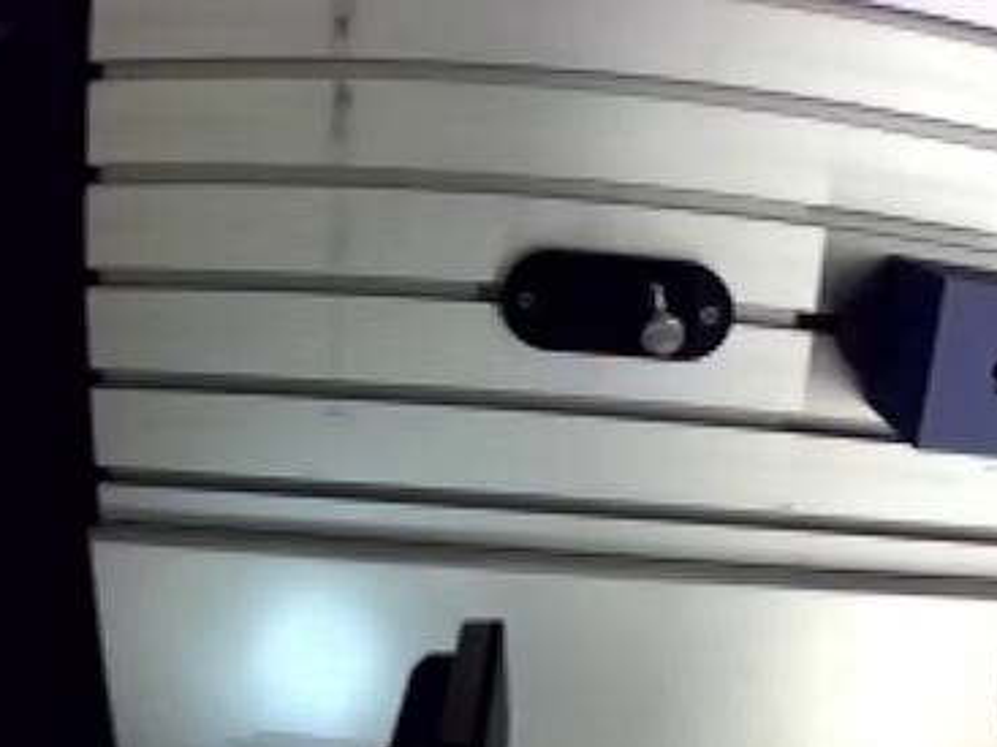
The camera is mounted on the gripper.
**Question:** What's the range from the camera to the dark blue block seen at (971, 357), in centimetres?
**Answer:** roughly 41.1 centimetres

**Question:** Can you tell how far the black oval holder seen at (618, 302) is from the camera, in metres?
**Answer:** roughly 0.456 metres

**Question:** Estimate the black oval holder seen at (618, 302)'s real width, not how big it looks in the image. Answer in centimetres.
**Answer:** roughly 4.5 centimetres

